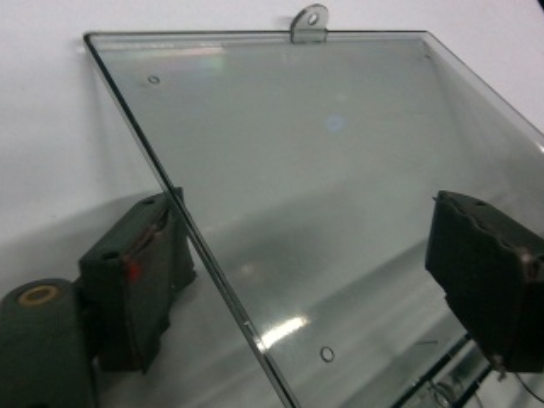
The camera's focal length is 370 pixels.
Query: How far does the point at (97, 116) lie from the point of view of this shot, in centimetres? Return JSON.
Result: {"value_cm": 10.8}
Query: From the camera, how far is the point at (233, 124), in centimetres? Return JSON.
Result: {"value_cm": 11.9}
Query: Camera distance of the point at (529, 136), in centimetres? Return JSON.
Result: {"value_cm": 24.2}
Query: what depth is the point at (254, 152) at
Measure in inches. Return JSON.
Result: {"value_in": 4.7}
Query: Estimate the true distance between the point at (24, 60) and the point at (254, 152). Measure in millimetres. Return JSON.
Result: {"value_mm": 70}
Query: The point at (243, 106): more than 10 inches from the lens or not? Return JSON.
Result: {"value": false}
